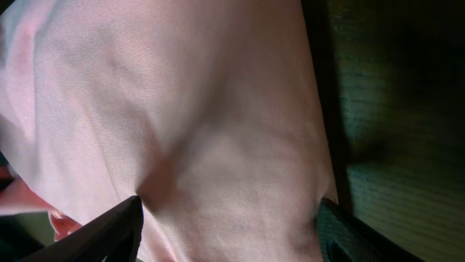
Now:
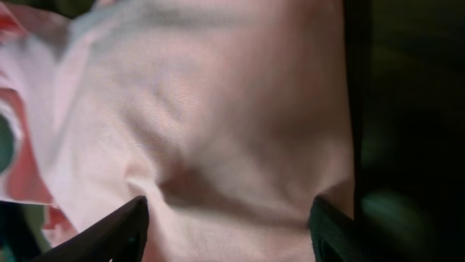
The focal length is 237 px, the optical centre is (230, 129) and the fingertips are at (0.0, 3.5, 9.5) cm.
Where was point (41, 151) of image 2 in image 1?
[21, 165]
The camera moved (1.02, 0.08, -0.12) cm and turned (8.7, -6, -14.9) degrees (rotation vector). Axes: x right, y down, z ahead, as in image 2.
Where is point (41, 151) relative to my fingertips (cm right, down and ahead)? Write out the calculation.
Same point in image 1: (21, 165)
Lens distortion: small, but the shift is too small to rely on once the turn is undone
Depth by eye: about 16.9 cm
Right of the camera: about -13.7 cm
Down from the camera: about 1.5 cm
From the fingertips = (right, down, depth) - fingertips = (-13.7, 1.5, 16.9) - (0.0, 3.5, 9.5) = (-13.7, -2.0, 7.4) cm
Between the fingers? no
